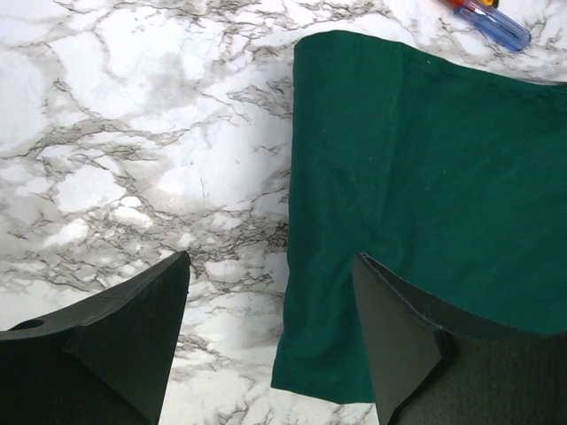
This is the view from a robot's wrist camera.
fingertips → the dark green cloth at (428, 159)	23 cm
